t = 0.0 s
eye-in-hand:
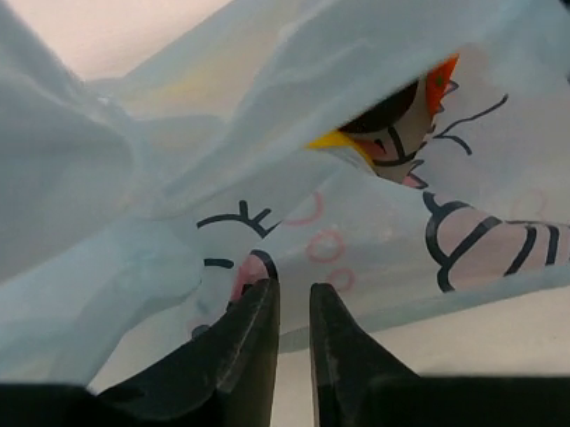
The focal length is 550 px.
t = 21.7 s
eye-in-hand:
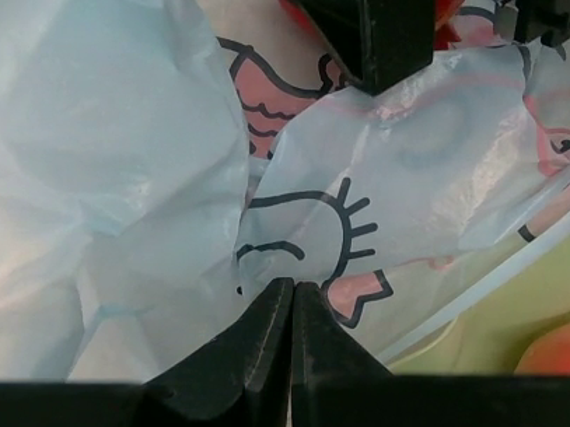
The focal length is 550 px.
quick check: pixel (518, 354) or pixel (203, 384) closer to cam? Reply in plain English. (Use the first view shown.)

It's pixel (203, 384).

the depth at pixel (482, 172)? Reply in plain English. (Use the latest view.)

Maybe 169 millimeters.

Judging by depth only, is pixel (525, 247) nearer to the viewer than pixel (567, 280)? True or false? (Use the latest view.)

True

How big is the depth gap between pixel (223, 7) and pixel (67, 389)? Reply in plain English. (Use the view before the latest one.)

Roughly 317 millimeters farther from the camera.

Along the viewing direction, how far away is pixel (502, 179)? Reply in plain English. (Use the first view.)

Its depth is about 331 millimeters.

